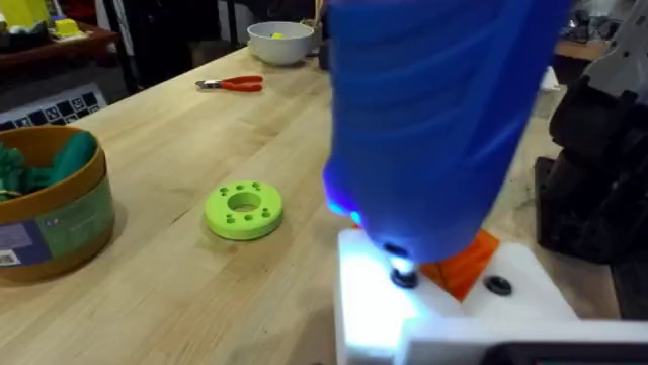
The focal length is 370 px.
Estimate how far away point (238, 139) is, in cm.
58.1
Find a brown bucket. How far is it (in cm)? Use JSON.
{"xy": [51, 219], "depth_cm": 31.4}
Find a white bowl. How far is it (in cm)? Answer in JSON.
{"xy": [278, 41], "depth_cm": 79.5}
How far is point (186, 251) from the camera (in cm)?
38.4
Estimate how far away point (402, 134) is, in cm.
7.6
